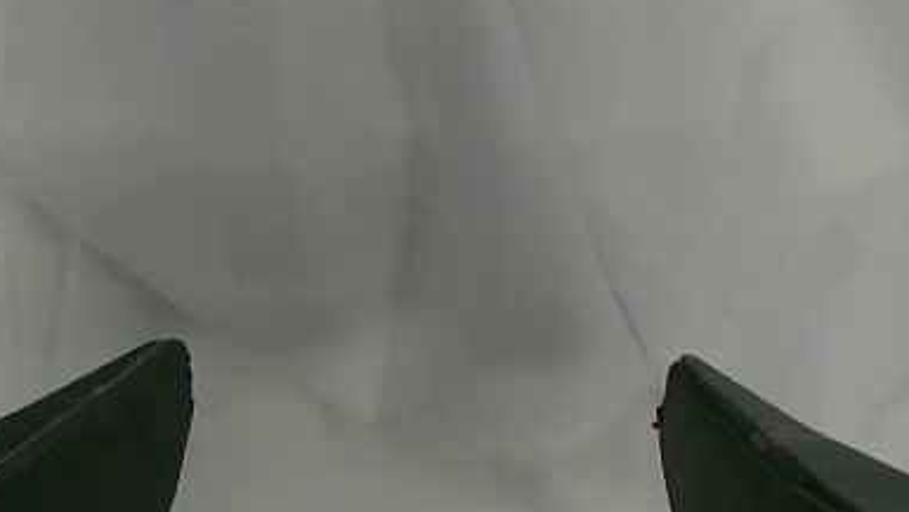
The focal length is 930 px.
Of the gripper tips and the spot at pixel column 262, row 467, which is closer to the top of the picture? The gripper tips.
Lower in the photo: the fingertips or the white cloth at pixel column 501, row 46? The fingertips.
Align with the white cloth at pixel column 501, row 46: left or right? Right.
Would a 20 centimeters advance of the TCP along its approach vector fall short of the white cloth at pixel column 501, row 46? No.
